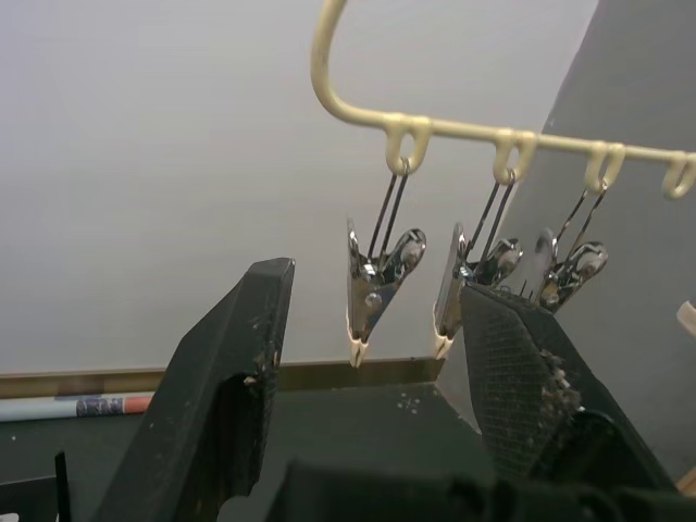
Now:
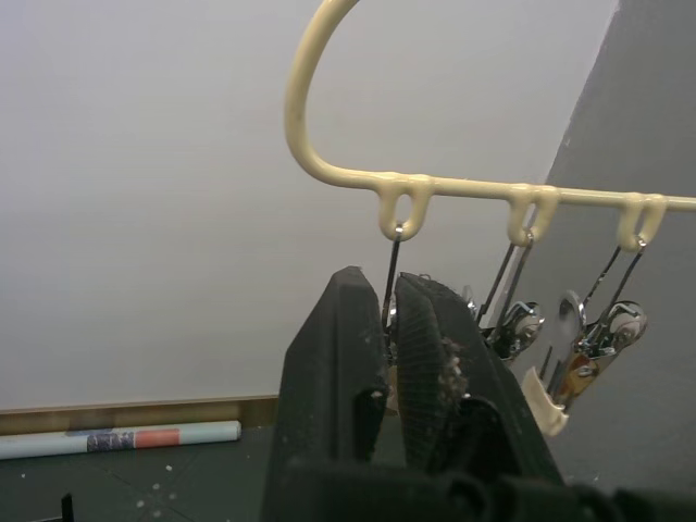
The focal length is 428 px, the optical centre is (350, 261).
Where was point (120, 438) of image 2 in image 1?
[109, 404]
